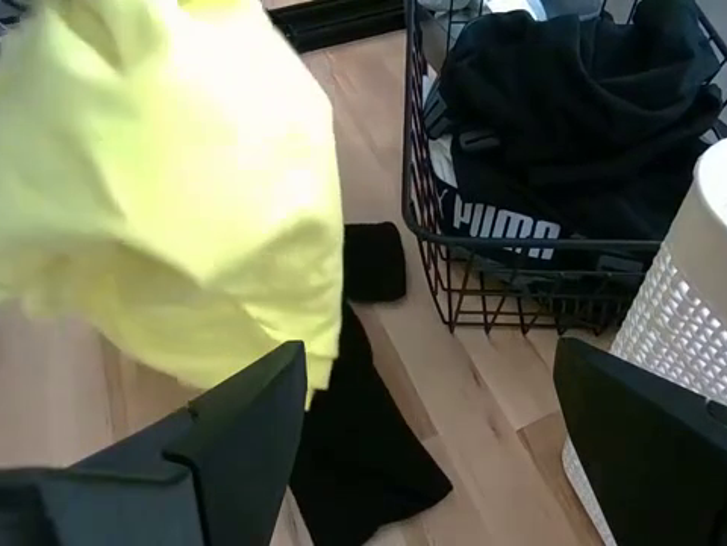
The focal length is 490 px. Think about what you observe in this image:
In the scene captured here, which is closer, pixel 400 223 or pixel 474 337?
pixel 474 337

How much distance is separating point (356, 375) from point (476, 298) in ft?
0.353

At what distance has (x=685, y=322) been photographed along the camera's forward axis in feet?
0.450

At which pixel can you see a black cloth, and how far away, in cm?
[359, 440], 29.5 cm

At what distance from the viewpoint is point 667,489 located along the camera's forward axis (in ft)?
0.221

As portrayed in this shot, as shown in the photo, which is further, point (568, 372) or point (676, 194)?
point (676, 194)

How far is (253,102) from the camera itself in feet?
0.597

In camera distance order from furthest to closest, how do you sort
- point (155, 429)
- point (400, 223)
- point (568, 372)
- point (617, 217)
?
point (400, 223)
point (617, 217)
point (568, 372)
point (155, 429)

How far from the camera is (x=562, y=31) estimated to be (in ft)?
0.882

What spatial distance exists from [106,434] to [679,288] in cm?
32.2

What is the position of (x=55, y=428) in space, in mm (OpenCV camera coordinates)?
(-194, 98, 317)

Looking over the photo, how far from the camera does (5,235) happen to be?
0.179 m

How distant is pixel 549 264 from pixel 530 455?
0.386 ft

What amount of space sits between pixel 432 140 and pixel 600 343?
18.4 cm

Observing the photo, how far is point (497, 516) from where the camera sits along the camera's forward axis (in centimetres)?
27.1

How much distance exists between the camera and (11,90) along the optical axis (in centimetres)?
17.1

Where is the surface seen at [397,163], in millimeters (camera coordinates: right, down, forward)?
(32, -101, 451)

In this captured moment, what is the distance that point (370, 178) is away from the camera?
440 mm
